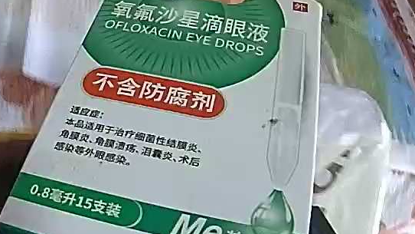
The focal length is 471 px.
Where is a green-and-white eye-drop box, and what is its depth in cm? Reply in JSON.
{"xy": [170, 143], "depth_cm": 11.4}
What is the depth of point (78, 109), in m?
0.12
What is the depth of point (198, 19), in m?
0.14
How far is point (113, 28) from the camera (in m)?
0.14
